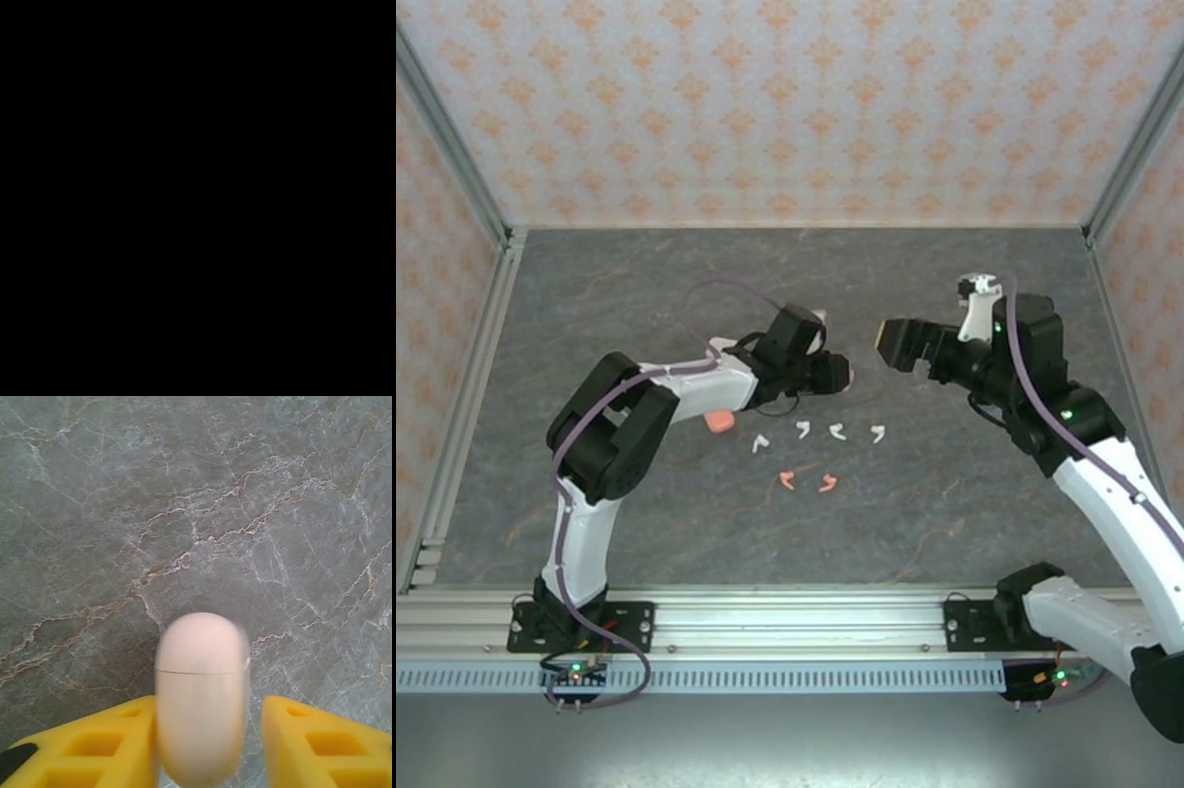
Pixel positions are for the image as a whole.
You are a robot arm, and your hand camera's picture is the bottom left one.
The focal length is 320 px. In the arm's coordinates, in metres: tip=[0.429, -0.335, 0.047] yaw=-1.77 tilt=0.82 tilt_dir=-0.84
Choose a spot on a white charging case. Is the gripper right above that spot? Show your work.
White charging case: pixel (201, 699)
Going straight down, the gripper lands at: (213, 711)
Offset right in the picture ~ -0.009 m
Offset up in the picture ~ 0.006 m
Picture right, in the arm's axes = (cos(yaw), sin(yaw)) = (cos(-1.77), sin(-1.77)) = (-0.198, -0.980)
Picture up, in the arm's axes = (-sin(yaw), cos(yaw)) = (0.980, -0.198)
Move = offset right * picture right + offset up * picture up = -0.009 * (-0.198, -0.980) + 0.006 * (0.980, -0.198) = (0.008, 0.008) m
New position = tip + move = (0.429, -0.335) + (0.008, 0.008) = (0.437, -0.327) m
Distance to move = sqrt(0.008**2 + 0.008**2) = 0.011 m
Lined up (within 0.02 m)? 0.011 < 0.02, so yes
